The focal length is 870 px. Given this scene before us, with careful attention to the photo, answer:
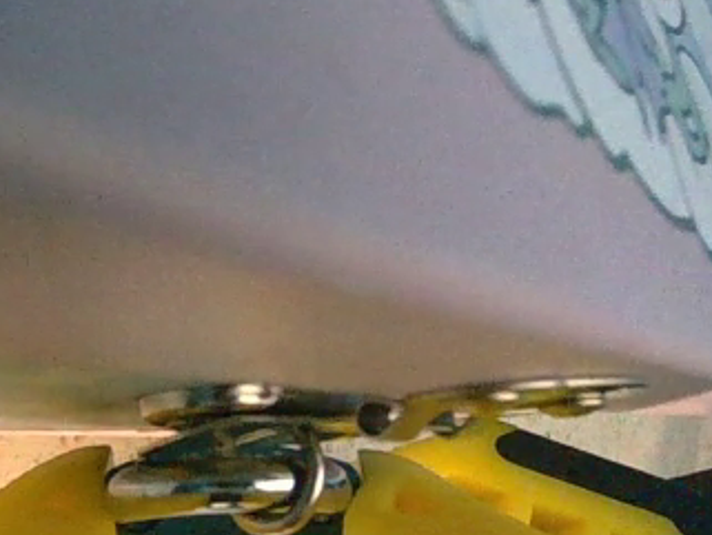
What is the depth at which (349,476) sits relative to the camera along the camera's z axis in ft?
0.285

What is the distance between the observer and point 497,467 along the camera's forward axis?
0.426 feet

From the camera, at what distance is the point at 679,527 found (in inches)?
5.21

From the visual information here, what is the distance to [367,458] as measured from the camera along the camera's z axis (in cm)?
9.1

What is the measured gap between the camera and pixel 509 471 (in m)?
0.130

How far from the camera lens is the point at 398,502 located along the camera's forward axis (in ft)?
0.272

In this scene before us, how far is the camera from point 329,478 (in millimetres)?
84

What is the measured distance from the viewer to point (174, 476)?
7.7 centimetres
